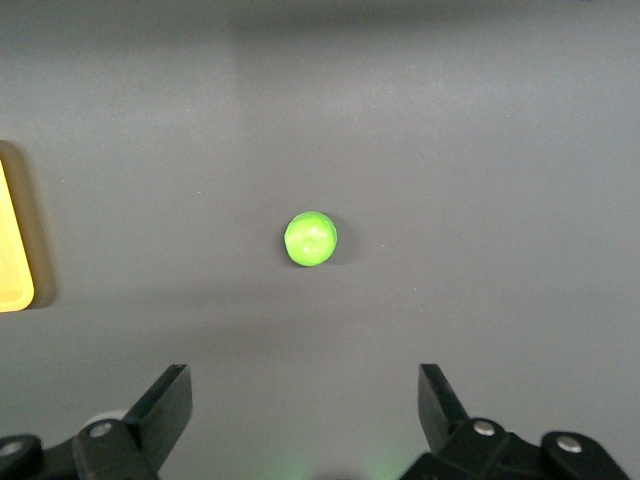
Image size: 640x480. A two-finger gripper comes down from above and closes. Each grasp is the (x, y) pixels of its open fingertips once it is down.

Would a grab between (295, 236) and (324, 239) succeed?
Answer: No

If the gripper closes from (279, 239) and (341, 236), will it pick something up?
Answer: Yes

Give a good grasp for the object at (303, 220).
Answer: [[279, 231], [340, 245]]

